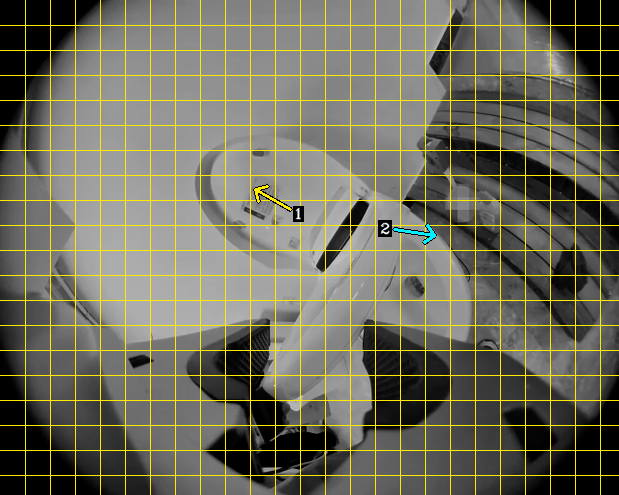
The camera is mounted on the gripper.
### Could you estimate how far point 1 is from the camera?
Point 1 sits about 45.3 cm away.

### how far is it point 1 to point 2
54.3 cm

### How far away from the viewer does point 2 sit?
I'd estimate 30.1 cm.

